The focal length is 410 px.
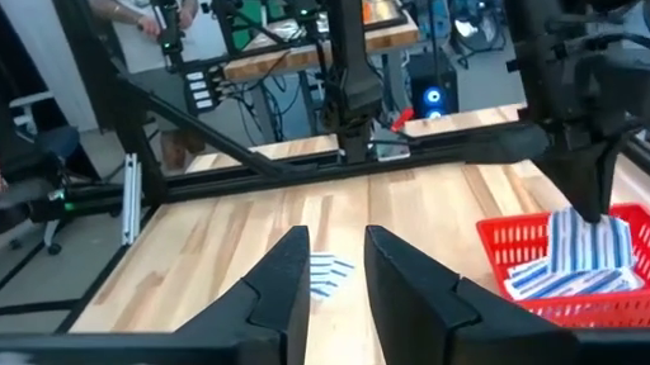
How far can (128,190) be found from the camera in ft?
2.226

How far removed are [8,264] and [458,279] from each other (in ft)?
10.025

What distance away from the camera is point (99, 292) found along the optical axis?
0.553 meters

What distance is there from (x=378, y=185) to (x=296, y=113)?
1.439 meters

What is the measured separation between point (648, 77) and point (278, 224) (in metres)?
0.455

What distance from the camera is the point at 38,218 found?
768 mm

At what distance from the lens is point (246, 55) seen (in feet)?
5.923

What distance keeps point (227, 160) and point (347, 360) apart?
557 mm

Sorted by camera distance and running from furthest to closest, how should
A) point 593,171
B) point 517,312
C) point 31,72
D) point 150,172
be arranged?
point 31,72 → point 150,172 → point 593,171 → point 517,312

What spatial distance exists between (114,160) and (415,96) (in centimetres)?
235.5

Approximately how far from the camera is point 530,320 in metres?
0.062

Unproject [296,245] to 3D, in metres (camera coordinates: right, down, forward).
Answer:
(-0.006, 0.014, 0.092)

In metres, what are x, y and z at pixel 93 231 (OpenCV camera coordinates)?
(-1.457, 0.307, 2.524)

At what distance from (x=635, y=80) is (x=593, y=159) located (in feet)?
0.243

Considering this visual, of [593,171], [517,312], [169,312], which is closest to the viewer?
[517,312]

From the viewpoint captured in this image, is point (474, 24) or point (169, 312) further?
point (474, 24)

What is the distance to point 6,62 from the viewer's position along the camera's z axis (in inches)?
110.46

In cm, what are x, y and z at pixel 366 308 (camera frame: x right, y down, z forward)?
(4.2, 13.2, 43.7)

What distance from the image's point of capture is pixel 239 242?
58.9 centimetres

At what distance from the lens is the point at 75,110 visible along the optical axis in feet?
10.714

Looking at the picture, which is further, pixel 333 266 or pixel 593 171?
pixel 333 266

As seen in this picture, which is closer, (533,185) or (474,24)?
(533,185)

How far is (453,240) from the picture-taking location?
0.501 m
